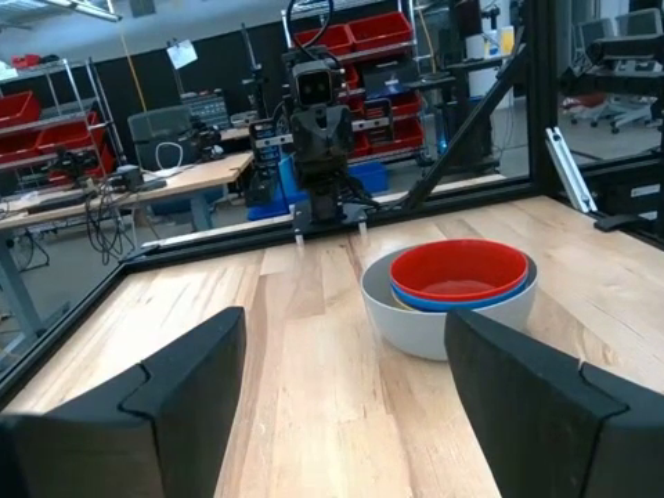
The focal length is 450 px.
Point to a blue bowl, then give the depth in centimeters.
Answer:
(512, 293), 36.5 centimeters

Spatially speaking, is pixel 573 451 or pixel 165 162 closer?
pixel 573 451

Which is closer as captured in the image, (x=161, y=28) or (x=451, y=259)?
(x=451, y=259)

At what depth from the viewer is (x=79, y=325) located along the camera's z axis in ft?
1.961

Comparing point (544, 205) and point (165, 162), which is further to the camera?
point (165, 162)

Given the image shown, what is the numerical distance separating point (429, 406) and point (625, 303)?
23.1 centimetres

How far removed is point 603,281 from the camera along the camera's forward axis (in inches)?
18.86

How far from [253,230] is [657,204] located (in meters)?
0.692

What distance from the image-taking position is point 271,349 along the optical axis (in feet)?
1.519

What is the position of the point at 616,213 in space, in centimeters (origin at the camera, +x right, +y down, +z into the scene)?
(46.9, -5.8, 76.2)

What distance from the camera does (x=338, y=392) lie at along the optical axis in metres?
0.381

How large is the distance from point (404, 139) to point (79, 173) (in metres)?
2.791

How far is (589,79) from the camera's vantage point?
80.7 cm

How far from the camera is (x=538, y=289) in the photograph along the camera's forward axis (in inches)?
19.00

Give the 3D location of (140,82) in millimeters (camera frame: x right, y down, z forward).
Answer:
(-1692, -1469, 3853)

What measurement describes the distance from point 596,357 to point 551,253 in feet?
0.700

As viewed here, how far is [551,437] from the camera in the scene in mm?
70

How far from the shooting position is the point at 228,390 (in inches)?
3.57
